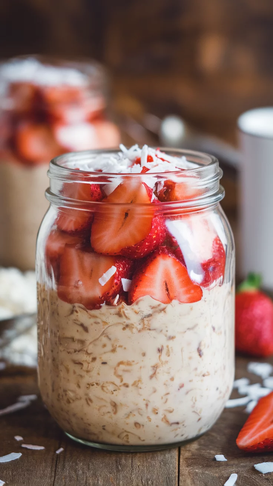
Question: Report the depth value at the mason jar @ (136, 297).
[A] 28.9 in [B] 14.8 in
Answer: [B] 14.8 in

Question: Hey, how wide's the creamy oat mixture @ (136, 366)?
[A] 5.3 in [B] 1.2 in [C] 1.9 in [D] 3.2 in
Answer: [D] 3.2 in

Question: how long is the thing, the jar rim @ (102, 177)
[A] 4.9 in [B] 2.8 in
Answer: [B] 2.8 in

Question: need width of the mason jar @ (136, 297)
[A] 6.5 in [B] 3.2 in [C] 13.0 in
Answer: [B] 3.2 in

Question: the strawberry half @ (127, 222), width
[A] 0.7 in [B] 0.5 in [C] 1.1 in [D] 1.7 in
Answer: [C] 1.1 in

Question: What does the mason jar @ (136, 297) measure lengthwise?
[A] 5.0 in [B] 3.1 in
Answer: [A] 5.0 in

